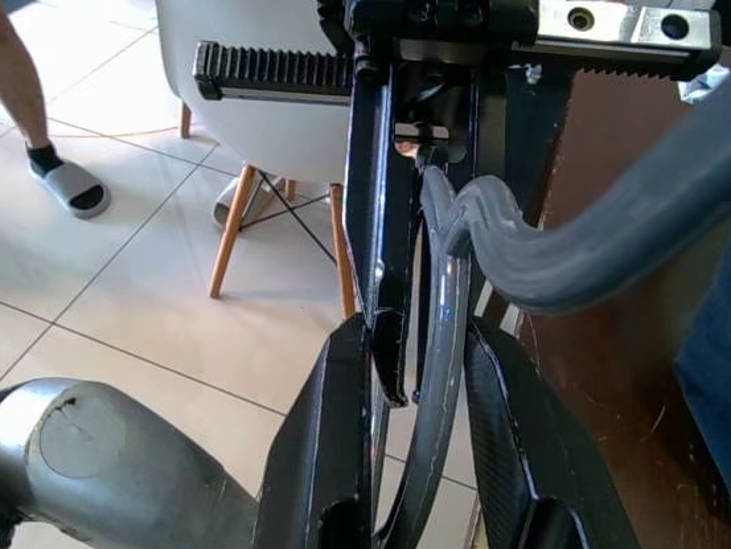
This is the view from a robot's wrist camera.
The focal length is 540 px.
**Tell me how far into the scene pixel column 432, row 371 sits, measured from the camera. Use cm. Roughly is fine. Answer in JSON.**
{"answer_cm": 9}

**I want to know how far pixel column 620, row 207 is from the camera. Use cm. Roughly is fine. Answer in JSON.**
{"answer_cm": 5}

**How far is pixel column 636, row 11 from me, looking through this camera (cm)? Roughly is fine. Answer in JSON.**
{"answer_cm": 12}

**How far is pixel column 517, row 421 from where the picture was taken (cm)? Roughly is fine. Answer in JSON.**
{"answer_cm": 7}

**Does pixel column 81, row 408 lie beyond 50 centimetres of the camera? Answer in JSON.**
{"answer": false}

**How far from the camera would you say pixel column 8, row 506 is (cm)? Roughly is fine. Answer in JSON.**
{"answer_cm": 30}

**How far off is pixel column 524, row 536 from whoever took this picture (cm)? Roughly is fine. Answer in JSON.**
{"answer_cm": 7}

**Please estimate how far pixel column 81, row 408 lies from pixel column 620, row 207. Use cm. Roughly is fine. Answer in JSON.**
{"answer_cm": 34}

